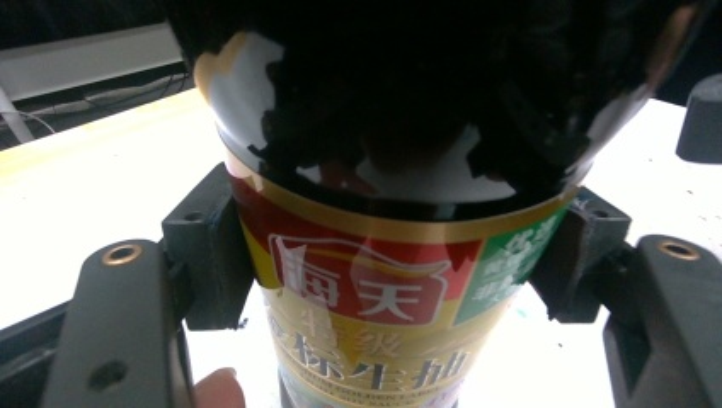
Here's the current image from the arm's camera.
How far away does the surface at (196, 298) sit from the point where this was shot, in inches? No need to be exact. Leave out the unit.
3

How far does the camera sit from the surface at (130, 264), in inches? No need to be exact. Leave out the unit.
3

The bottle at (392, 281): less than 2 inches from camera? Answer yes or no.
No.

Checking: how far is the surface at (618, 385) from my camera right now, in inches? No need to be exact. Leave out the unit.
3

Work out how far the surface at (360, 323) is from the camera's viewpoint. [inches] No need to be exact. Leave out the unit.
3

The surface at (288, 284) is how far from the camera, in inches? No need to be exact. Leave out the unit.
3

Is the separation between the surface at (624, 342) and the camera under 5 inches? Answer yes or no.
Yes.

